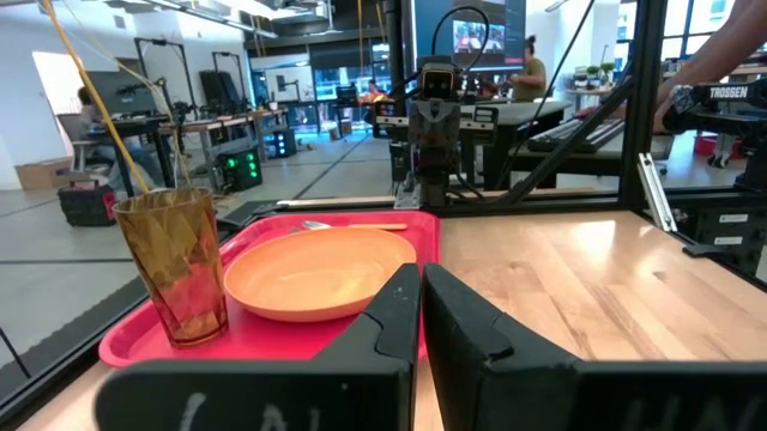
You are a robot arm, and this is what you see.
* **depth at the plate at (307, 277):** 534 mm
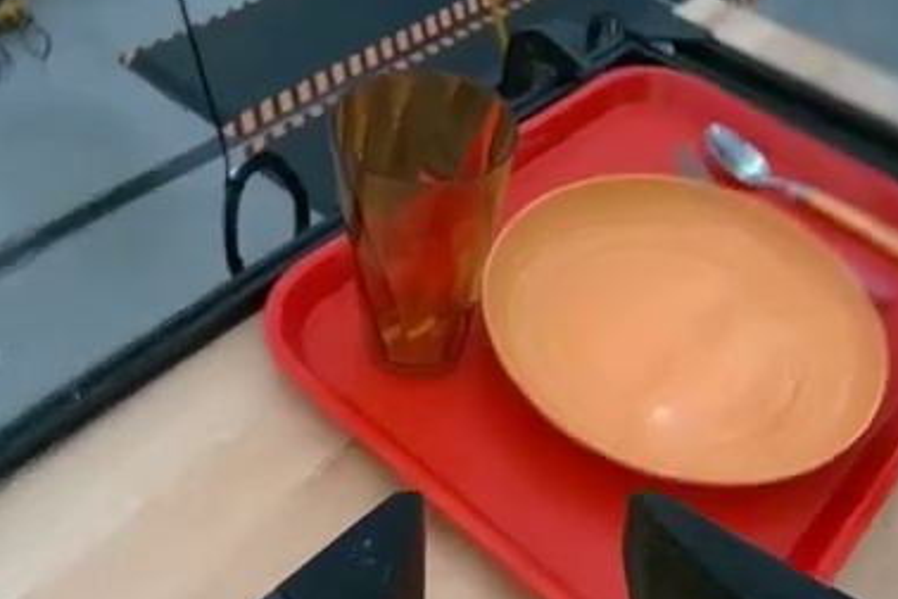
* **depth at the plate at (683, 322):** 503 mm
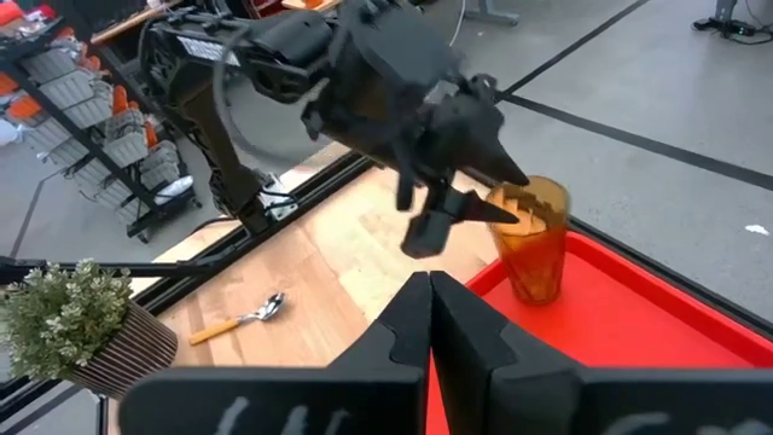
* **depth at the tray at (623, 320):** 465 mm
